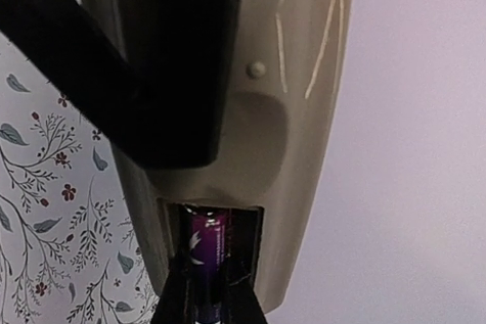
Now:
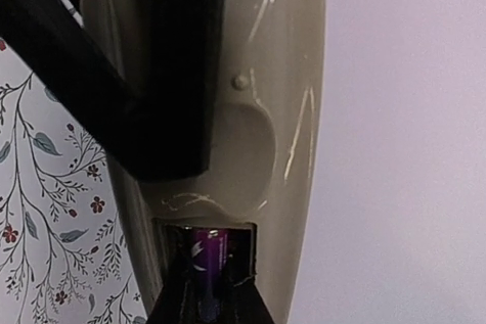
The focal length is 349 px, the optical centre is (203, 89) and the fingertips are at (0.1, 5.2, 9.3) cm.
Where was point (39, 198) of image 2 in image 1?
[9, 190]
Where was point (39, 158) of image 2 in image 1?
[6, 150]
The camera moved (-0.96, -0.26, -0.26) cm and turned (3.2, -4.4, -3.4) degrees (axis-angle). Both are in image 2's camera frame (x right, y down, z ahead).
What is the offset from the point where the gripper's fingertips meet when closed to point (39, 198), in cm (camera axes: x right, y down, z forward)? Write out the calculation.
Match in image 1: (9, 190)
Lens distortion: too large to triangulate
Depth by eye ≈ 27.9 cm
Right of the camera ≈ -14.7 cm
Down from the camera ≈ 9.8 cm
From the fingertips = (right, down, depth) - fingertips = (-14.7, 9.8, 27.9) - (0.1, 5.2, 9.3) = (-14.8, 4.6, 18.6) cm
Between the fingers? no
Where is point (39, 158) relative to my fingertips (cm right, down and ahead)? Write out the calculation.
Match in image 1: (6, 150)
Lens distortion: too large to triangulate
Depth by eye ≈ 28.3 cm
Right of the camera ≈ -14.5 cm
Down from the camera ≈ 6.1 cm
From the fingertips = (right, down, depth) - fingertips = (-14.5, 6.1, 28.3) - (0.1, 5.2, 9.3) = (-14.6, 0.9, 19.0) cm
Between the fingers? no
